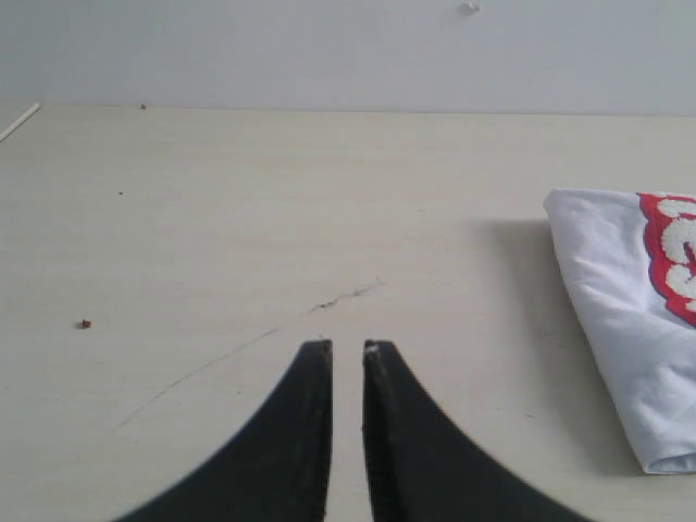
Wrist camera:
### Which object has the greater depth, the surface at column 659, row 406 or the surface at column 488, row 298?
The more distant is the surface at column 488, row 298.

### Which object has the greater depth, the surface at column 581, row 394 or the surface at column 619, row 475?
The more distant is the surface at column 581, row 394.

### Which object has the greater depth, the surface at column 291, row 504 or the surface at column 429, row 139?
The more distant is the surface at column 429, row 139.

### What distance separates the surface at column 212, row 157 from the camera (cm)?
I'd estimate 56 cm.

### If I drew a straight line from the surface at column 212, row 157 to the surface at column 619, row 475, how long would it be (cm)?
Straight line: 45 cm.

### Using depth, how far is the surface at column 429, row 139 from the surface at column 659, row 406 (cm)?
I'd say 39 cm.

